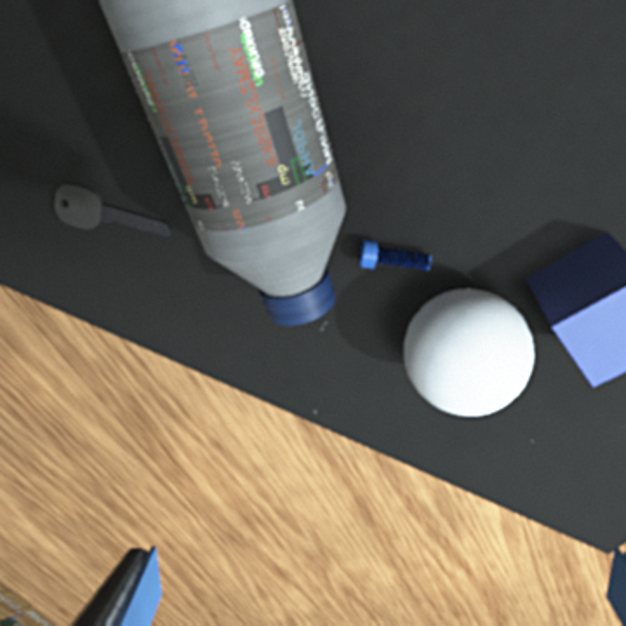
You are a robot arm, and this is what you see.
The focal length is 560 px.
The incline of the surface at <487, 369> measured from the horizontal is 23°.
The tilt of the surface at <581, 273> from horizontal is 90°.
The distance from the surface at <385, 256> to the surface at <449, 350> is 5 cm.
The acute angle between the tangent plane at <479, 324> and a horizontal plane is 61°.
